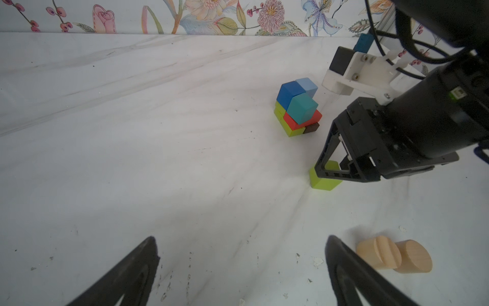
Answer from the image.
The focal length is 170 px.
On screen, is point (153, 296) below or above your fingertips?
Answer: In the image, point (153, 296) is below the fingertips.
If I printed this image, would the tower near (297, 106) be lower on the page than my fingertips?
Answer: No.
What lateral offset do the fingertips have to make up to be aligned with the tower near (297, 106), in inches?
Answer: For the tower near (297, 106): 3.5 inches right.
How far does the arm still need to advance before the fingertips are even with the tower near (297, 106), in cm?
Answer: Estimated 20.3 centimetres.
